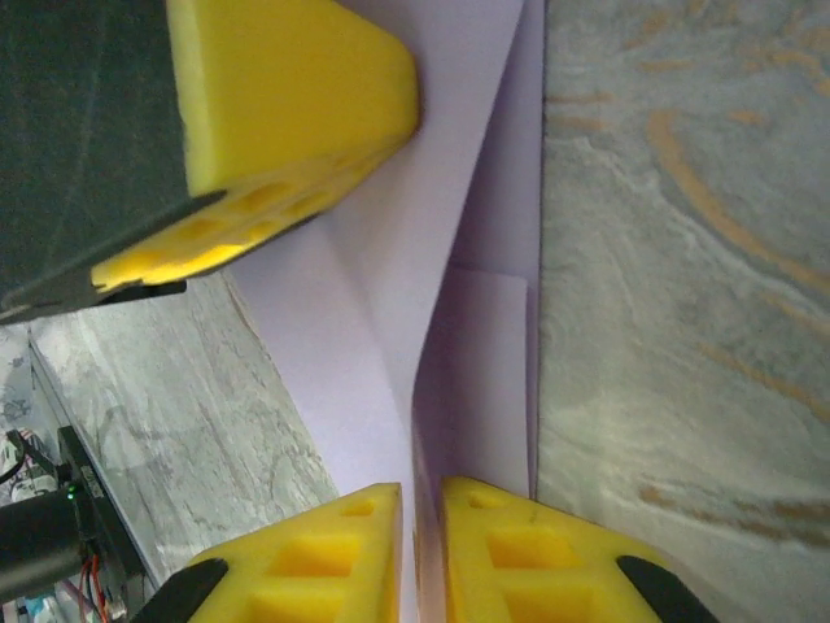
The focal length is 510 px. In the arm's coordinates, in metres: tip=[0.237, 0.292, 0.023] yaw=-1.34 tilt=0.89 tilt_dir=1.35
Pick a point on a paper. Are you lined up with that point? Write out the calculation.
Paper: pixel (429, 260)
Spot straight below the gripper: (438, 496)
Error right in the picture ~ -0.002 m
Error up in the picture ~ 0.045 m
Picture right, in the arm's axes = (cos(yaw), sin(yaw)) = (cos(-1.34), sin(-1.34)) = (0.229, -0.973)
Picture up, in the arm's axes = (-sin(yaw), cos(yaw)) = (0.973, 0.229)
Move = error right * picture right + error up * picture up = -0.002 * (0.229, -0.973) + 0.045 * (0.973, 0.229) = (0.043, 0.012) m
Goal = tip + move = (0.237, 0.292) + (0.043, 0.012) = (0.280, 0.304) m
Distance to move = sqrt(0.043**2 + 0.012**2) = 0.045 m
Lined up (within 0.02 m)? 0.045 >= 0.02, so no
